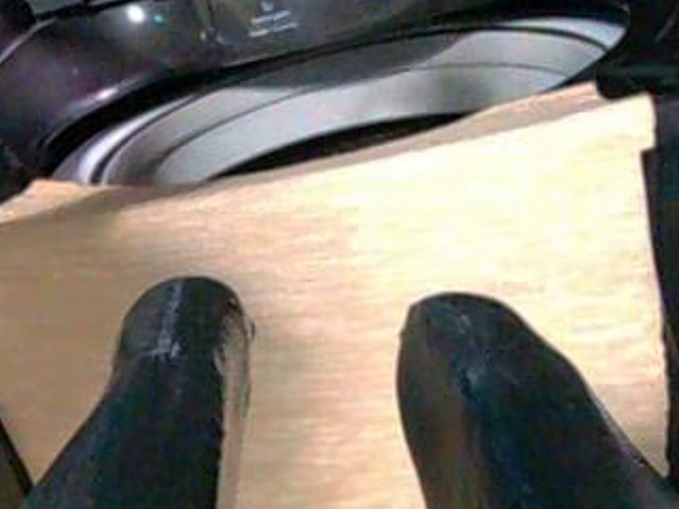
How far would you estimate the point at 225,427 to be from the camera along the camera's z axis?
7.4 cm

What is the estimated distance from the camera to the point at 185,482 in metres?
0.064

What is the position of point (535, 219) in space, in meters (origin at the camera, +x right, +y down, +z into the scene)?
(0.078, -0.014, 0.354)

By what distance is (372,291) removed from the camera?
371 millimetres

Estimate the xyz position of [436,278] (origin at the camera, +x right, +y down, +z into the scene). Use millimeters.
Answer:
(39, 10, 366)

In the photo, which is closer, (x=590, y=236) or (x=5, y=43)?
(x=590, y=236)

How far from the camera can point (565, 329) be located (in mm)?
369

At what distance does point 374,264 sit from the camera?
1.204 ft

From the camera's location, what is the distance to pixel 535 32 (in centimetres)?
69.9

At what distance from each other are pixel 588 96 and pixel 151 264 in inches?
8.08

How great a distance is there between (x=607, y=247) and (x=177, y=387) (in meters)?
0.307

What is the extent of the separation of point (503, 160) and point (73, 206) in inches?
7.86

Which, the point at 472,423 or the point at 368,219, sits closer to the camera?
the point at 472,423

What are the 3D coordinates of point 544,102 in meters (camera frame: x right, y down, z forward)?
(0.090, -0.068, 0.393)

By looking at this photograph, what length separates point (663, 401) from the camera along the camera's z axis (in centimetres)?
38.2

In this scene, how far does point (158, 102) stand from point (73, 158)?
113 mm

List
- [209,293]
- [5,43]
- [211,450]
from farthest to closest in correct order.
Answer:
1. [5,43]
2. [209,293]
3. [211,450]

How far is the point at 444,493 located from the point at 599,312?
0.971ft

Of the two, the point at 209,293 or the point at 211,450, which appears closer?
the point at 211,450

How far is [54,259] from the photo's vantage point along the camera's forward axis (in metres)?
0.387

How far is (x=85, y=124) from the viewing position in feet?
2.323

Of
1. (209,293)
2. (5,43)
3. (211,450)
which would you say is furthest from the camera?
(5,43)

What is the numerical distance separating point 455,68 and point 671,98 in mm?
438
